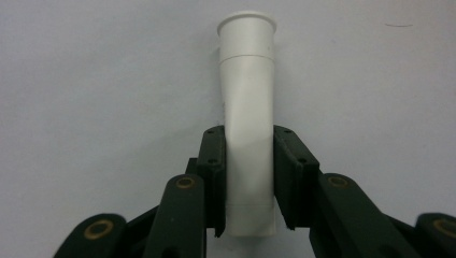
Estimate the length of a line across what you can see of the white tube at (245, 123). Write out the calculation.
True size ≈ 1.7 cm
Opposite edges: (225, 123), (272, 123)
Size in the image = 272 − 225 = 47 px
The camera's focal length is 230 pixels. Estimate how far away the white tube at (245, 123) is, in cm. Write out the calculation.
Depth = focal length × true size / size in the image = 230 × 1.7 / 47 = 8.3 cm
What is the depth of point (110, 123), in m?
0.109
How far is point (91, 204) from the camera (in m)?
0.103
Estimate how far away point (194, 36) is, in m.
0.117
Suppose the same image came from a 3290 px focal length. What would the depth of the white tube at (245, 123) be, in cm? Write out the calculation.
Depth = focal length × true size / size in the image = 3290 × 1.7 / 47 = 119.0 cm
